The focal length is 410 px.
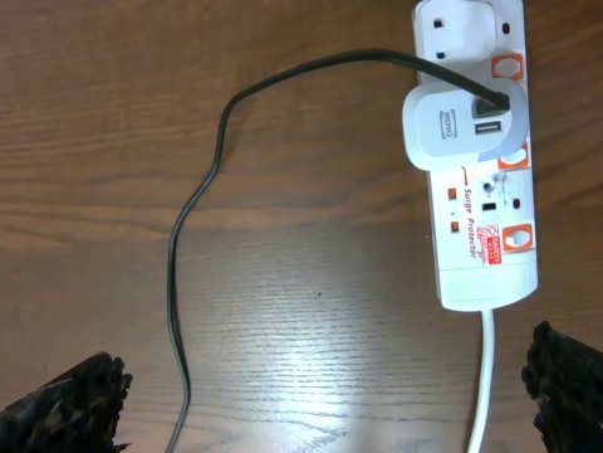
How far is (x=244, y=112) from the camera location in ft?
1.008

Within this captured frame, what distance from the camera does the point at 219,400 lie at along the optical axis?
0.355 metres

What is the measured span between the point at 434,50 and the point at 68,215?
31.7cm

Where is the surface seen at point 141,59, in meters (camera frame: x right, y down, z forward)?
(-0.124, -0.129, 0.315)

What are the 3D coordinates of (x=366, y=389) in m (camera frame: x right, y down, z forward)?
(0.052, 0.131, 0.327)

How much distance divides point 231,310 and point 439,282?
166mm

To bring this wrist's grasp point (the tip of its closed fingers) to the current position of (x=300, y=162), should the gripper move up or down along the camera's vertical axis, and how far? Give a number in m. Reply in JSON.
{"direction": "up", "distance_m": 0.082}

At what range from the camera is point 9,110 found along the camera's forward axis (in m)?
0.345

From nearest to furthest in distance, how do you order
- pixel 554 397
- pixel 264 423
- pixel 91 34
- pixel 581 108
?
pixel 554 397 → pixel 581 108 → pixel 91 34 → pixel 264 423

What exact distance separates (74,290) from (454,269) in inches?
12.55

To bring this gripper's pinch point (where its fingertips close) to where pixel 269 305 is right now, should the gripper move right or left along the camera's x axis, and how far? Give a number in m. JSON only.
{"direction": "left", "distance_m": 0.027}

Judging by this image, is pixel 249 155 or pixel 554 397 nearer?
pixel 554 397

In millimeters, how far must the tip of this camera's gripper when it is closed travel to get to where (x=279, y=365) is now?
257

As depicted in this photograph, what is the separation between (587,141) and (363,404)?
0.253 meters

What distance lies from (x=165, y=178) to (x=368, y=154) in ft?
0.532

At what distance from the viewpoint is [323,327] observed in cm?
32.5

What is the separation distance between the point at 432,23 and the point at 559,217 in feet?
0.514

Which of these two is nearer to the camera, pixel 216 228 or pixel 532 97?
pixel 532 97

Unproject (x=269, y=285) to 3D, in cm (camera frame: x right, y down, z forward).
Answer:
(-2.6, 4.7, 32.8)

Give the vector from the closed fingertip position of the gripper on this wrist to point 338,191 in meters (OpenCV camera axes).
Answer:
(0.026, -0.060, 0.209)

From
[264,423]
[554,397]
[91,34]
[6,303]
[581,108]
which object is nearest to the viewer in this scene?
[554,397]

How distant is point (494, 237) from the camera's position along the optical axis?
264mm

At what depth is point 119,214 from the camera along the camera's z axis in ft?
1.122

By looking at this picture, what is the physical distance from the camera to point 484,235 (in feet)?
0.869

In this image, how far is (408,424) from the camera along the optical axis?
0.325 metres

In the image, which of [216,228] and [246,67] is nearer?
[246,67]

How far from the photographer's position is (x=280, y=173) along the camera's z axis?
31.0 cm
